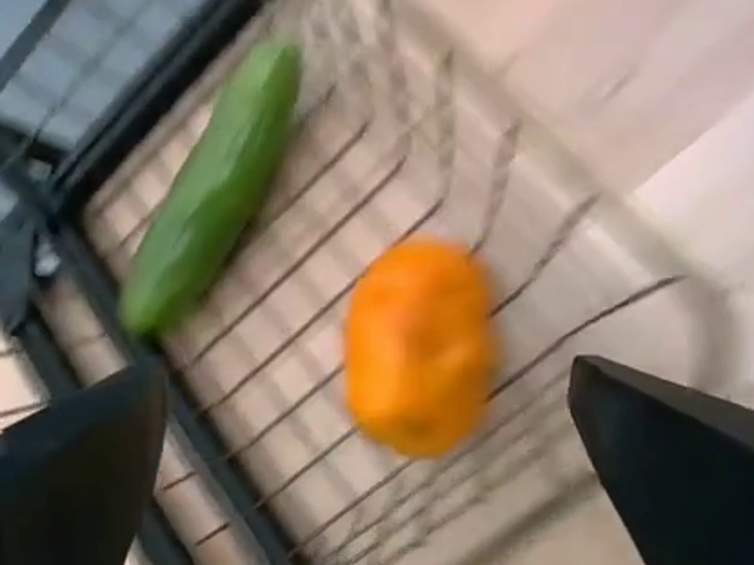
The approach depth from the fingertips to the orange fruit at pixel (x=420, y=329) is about 116 millimeters.
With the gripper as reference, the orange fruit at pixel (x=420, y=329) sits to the right.
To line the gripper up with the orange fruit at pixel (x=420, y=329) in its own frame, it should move 31 millimeters right and 38 millimeters down.
